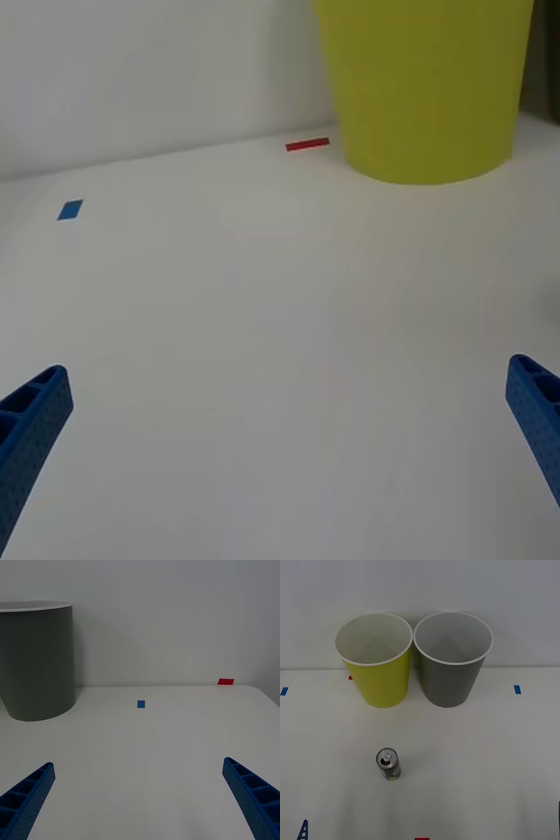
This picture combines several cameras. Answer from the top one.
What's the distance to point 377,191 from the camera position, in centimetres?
Approximately 50.5 cm
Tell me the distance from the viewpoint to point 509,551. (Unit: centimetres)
Approximately 24.2 cm
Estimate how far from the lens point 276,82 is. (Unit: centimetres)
Approximately 61.1 cm
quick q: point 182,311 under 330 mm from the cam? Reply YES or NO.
NO
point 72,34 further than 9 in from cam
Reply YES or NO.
YES
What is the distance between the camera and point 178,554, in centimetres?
Approximately 26.7 cm
